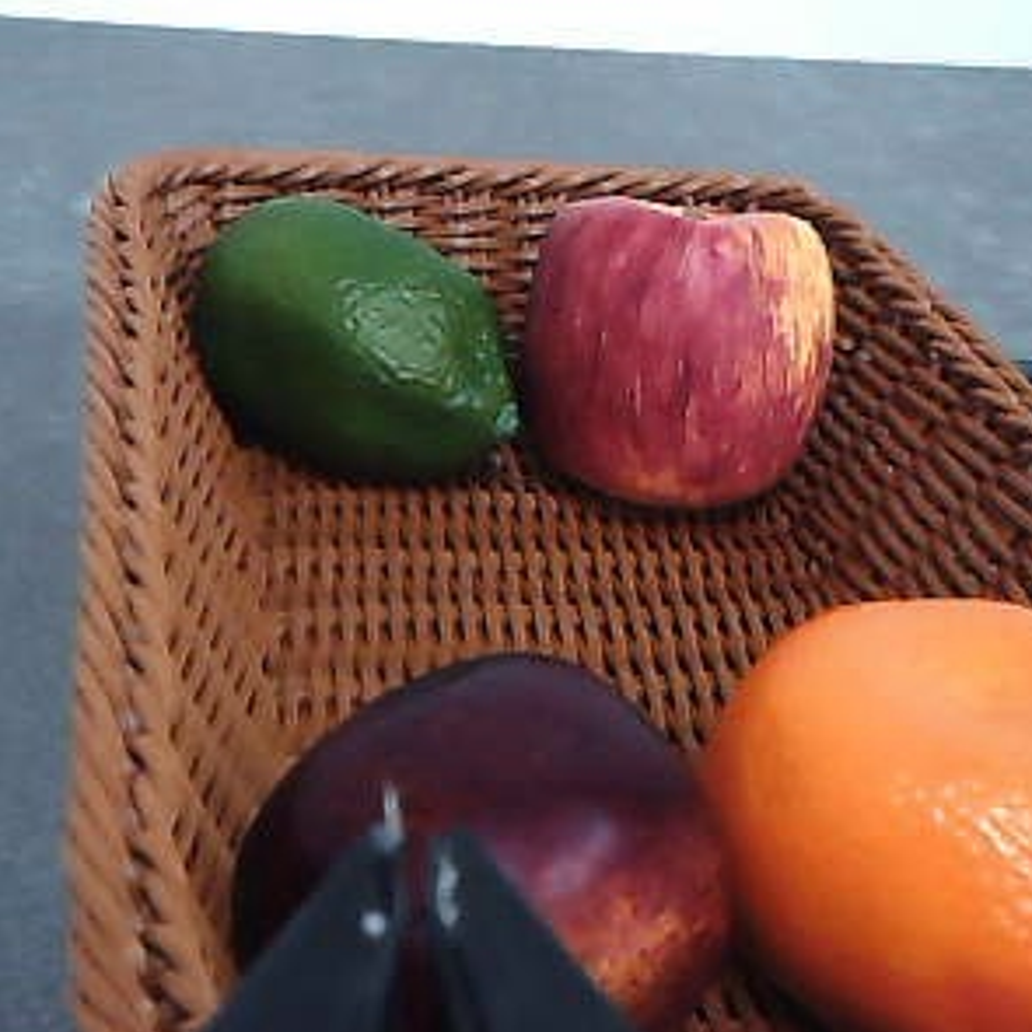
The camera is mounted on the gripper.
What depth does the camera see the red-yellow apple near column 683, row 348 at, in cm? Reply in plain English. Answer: The estimated depth of the red-yellow apple near column 683, row 348 from the camera is 33.8 cm.
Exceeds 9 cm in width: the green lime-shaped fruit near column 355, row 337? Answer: no
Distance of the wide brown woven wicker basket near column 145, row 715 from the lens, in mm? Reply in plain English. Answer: Looking through the camera, the wide brown woven wicker basket near column 145, row 715 is about 218 mm away.
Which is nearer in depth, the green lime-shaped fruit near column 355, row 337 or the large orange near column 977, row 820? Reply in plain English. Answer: Looking at the green lime-shaped fruit near column 355, row 337 and the large orange near column 977, row 820, the camera sits closer to the large orange.
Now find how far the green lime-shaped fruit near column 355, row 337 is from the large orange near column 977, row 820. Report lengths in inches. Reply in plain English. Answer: The straight-line distance between the large orange near column 977, row 820 and the green lime-shaped fruit near column 355, row 337 is 7.0 in.
